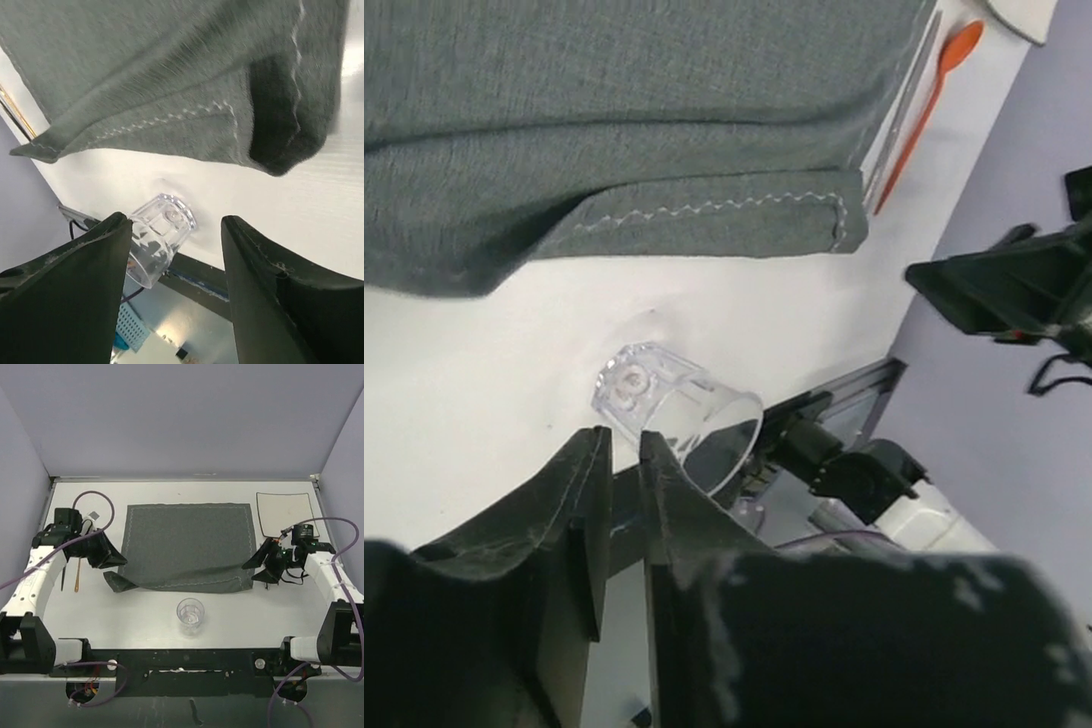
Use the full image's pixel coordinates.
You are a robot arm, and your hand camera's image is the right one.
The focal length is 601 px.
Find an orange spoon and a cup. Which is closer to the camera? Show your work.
Orange spoon: pixel (935, 84), depth ≈ 54.0 cm
Cup: pixel (675, 406), depth ≈ 40.1 cm
Depths: 40.1 < 54.0
Closer to the camera: cup
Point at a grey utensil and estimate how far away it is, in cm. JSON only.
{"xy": [904, 108], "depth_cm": 52.0}
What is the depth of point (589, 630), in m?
0.092
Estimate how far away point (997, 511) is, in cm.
81.3
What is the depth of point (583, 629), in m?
0.082
